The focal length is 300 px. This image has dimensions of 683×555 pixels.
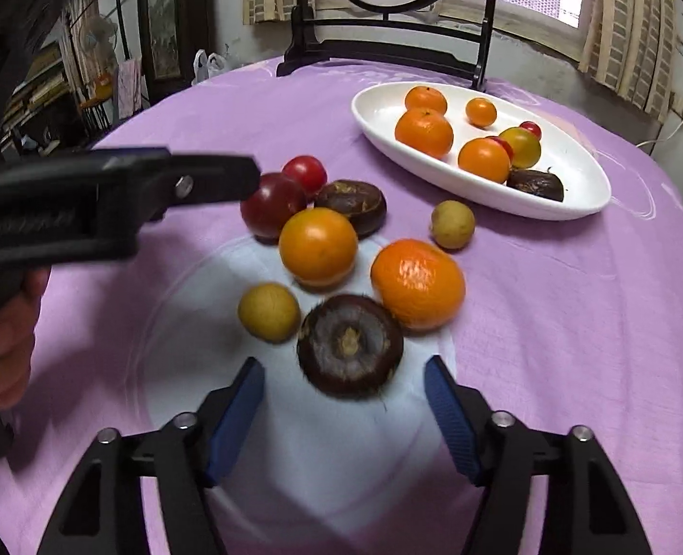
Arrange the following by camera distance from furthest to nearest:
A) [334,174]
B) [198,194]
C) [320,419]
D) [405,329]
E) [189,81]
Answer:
[189,81] > [334,174] > [405,329] > [320,419] > [198,194]

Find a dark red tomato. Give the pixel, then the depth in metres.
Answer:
[273, 204], 0.152 metres

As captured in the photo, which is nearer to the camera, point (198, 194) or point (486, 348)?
point (198, 194)

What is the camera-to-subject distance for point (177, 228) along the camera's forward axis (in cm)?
18.1

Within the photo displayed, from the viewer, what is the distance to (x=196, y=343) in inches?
5.07

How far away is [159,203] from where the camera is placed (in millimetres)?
71

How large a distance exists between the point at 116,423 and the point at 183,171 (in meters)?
0.121

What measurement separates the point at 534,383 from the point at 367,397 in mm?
80

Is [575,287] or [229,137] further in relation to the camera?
[229,137]

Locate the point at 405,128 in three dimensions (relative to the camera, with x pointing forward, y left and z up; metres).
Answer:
(0.195, -0.047, 0.111)

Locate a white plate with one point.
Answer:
(383, 131)

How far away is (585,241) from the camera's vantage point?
0.557 feet

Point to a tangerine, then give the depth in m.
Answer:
[418,285], 0.115 m

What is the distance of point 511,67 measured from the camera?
69.5cm

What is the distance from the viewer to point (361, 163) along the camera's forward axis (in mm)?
221

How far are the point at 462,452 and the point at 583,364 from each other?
0.340 ft

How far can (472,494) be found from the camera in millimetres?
84

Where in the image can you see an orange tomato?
(318,246)

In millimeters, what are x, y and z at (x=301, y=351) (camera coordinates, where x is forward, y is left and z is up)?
(113, 16, -29)

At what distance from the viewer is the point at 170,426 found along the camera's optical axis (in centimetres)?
6.6

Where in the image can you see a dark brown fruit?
(349, 345)

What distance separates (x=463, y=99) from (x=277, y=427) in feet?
1.251
